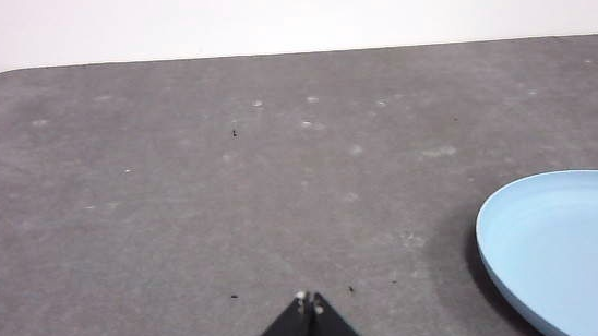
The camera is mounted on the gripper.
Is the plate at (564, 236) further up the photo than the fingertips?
yes

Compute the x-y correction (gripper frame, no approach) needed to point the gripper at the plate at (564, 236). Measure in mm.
178 right, 67 down

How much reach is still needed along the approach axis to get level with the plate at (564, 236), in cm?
20.4

